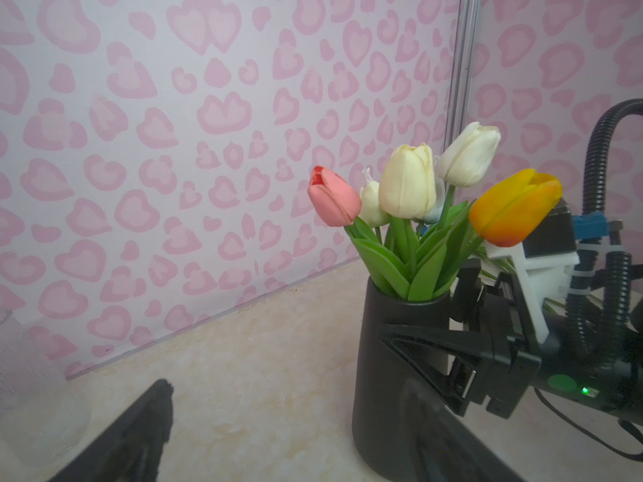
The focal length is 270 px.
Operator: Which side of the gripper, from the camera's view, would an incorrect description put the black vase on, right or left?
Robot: left
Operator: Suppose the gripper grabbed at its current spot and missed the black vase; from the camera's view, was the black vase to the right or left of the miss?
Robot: right
